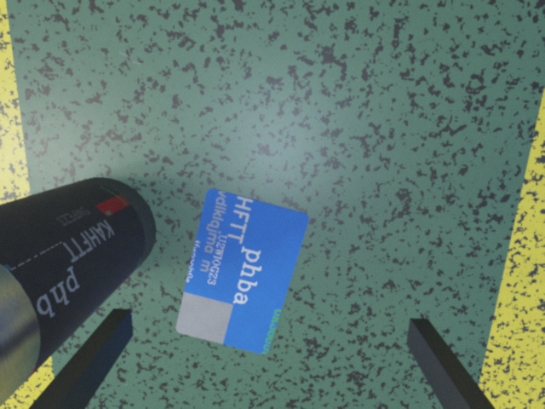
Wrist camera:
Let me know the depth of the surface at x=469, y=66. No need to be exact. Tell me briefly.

Depth: 0.16 m.

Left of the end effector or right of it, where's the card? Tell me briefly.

Left, judging by the image.

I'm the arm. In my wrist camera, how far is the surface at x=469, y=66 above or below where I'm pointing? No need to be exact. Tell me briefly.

Approximately 0.09 m up.

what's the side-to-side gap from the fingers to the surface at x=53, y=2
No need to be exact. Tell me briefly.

0.10 m to the left, roughly.

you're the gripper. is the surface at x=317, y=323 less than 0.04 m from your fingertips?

no

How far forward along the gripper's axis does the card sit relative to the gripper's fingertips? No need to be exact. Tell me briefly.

That'd be 0.07 m.

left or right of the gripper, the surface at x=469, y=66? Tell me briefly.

My answer: right.

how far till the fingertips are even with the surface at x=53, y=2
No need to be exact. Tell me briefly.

Something like 0.08 m.

